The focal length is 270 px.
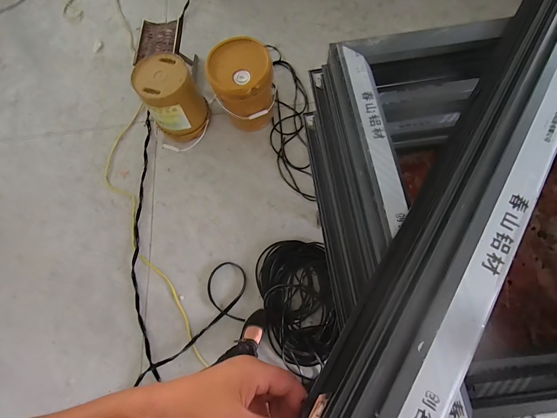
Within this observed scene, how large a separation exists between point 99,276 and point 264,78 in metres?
1.247

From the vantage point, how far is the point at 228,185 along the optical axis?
1.500 meters

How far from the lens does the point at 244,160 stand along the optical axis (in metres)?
1.531

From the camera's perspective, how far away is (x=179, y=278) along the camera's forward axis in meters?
1.355

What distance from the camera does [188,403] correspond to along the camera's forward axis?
22.4cm

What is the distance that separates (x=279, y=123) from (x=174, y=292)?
1.056 metres

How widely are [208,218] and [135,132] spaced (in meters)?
0.695

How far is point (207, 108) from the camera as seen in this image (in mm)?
1489

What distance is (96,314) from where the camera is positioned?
1.322 metres

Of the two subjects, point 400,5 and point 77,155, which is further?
point 400,5

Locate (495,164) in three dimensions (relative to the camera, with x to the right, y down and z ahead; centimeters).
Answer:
(18.6, -3.8, 23.6)

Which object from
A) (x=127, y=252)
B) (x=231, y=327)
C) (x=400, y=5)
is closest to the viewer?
(x=231, y=327)

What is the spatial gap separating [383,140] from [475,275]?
0.610ft

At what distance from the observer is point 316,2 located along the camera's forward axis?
1.830 metres

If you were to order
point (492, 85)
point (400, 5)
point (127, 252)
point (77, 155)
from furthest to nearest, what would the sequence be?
1. point (400, 5)
2. point (77, 155)
3. point (127, 252)
4. point (492, 85)

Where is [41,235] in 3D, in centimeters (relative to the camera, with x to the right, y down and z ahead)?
(-119.7, 13.6, 138.6)

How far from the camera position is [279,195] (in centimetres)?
144.9

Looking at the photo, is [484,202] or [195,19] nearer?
[484,202]

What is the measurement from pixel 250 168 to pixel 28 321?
126.6cm

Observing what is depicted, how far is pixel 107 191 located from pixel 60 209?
0.261 meters

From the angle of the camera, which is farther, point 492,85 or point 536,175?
point 492,85

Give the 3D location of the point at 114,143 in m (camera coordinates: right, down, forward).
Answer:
(-0.949, -0.377, 1.591)

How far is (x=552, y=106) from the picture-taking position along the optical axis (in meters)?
0.245
